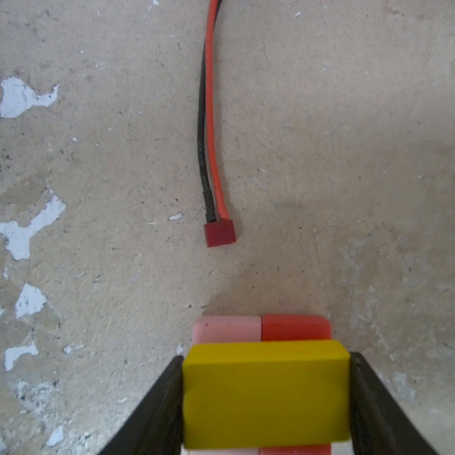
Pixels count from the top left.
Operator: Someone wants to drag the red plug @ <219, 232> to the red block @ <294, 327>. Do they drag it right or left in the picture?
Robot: right
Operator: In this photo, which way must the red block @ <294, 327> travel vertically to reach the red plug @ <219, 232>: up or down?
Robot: up
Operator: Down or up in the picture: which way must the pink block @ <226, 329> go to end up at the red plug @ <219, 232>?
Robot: up
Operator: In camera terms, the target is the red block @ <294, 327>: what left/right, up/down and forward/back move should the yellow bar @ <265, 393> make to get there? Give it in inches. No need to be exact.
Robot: 1 inch to the right, then 0 inches up, then 1 inch forward
